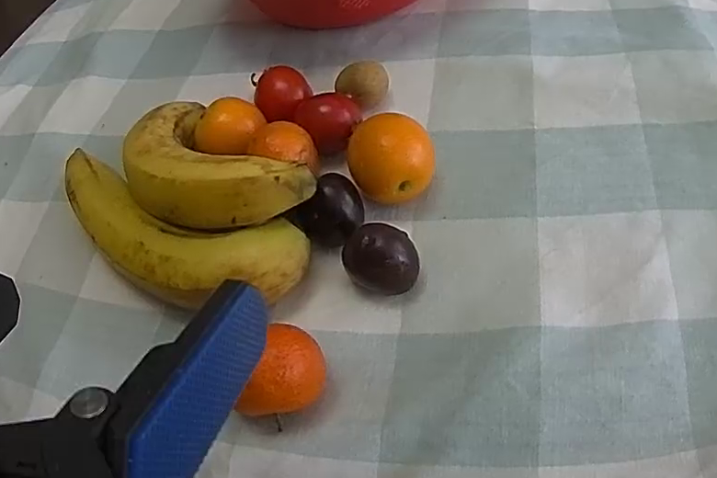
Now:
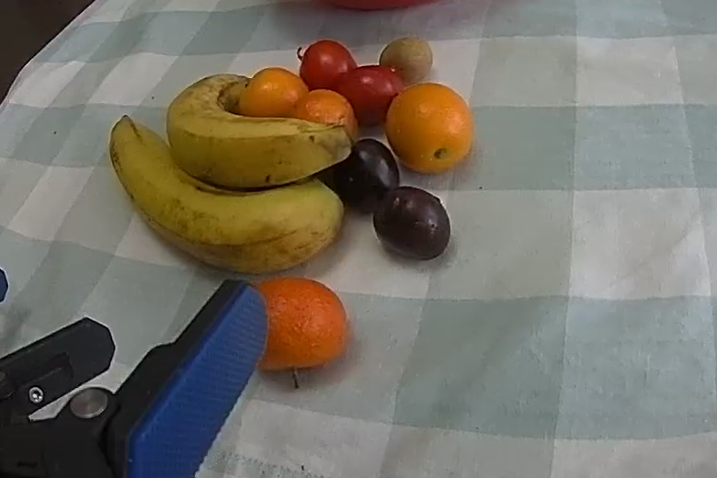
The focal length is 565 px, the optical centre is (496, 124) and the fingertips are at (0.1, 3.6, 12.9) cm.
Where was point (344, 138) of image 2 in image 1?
[309, 176]
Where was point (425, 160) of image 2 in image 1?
[389, 193]
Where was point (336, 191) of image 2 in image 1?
[303, 229]
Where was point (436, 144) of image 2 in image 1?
[400, 177]
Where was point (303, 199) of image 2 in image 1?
[270, 239]
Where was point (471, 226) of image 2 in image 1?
[438, 258]
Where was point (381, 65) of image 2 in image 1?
[337, 92]
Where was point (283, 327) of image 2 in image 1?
[265, 377]
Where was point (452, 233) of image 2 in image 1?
[421, 267]
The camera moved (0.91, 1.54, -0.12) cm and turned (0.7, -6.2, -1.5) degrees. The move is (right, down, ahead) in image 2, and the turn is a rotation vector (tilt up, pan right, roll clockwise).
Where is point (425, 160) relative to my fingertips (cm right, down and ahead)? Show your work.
In image 1: (389, 193)
Lens distortion: small
Without the rotation = (389, 193) rotated by (-0.7, 6.2, 1.5) degrees = (449, 197)
Parallax in y = 197 − 160 = 37 px
Pixels from centre = 197 − 124 = 73 px
Depth = (focal length × move down − pixels from centre × move ahead) ÷ parallax = (565 × 1.54 − 73 × (-0.12)) ÷ 37 = (870.1 − (-8.76)) ÷ 37 = 878.86 ÷ 37 = 23.8 cm
Right of the camera = (x − centre x) × depth ÷ focal length = (425 − 496) × 23.8 ÷ 565 = -3.0 cm
Down from the camera = (y − centre y) × depth ÷ focal length = (160 − 124) × 23.8 ÷ 565 = 1.5 cm
Offset = (right, down, depth) − fingertips = (-3.0, 1.5, 23.8) − (0.1, 3.6, 12.9) = (-3.1, -2.1, 10.9) cm
Between the fingers? no
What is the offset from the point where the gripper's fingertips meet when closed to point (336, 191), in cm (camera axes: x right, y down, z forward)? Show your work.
In image 1: (303, 229)
Lens distortion: small
Without the rotation = (303, 229) rotated by (-0.7, 6.2, 1.5) degrees = (366, 229)
Parallax in y = 229 − 191 = 38 px
Pixels from centre = 229 − 124 = 105 px
Depth = (focal length × move down − pixels from centre × move ahead) ÷ parallax = (565 × 1.54 − 105 × (-0.12)) ÷ 38 = (870.1 − (-12.6)) ÷ 38 = 882.7 ÷ 38 = 23.2 cm
Right of the camera ≈ -6.8 cm
Down from the camera ≈ 2.9 cm
Offset = (right, down, depth) − fingertips = (-6.8, 2.9, 23.2) − (0.1, 3.6, 12.9) = (-6.9, -0.7, 10.3) cm
Between the fingers? no
